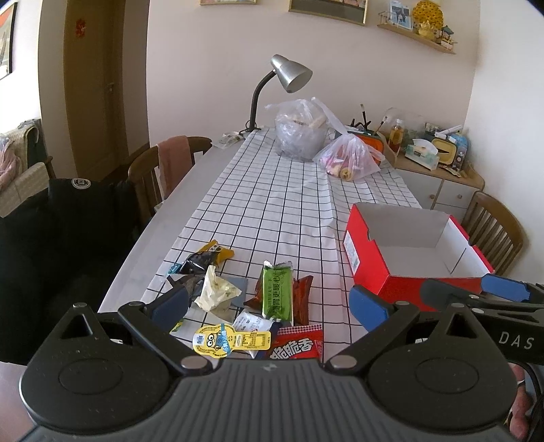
Operator: point [75, 75] further than 600 mm from cam
Return a boolean.
Robot: True
Operator: Find the distance between point [121, 356] and the camera.
Robot: 55 mm
Operator: Depth to point [292, 245], please.
Robot: 542 mm
Operator: Point [104, 93] is less than 1000 mm from camera, true? Return a boolean.
Robot: False
Operator: Say the depth of point [325, 287].
Robot: 450 mm
Operator: How far away does point [168, 230] sit from the point where this was shot?
Robot: 546 mm
Operator: I want to know how far point [121, 356] is from point [292, 245].
Robot: 496 mm
Operator: What is the distance between the camera and point [385, 150]?
Robot: 1063 mm
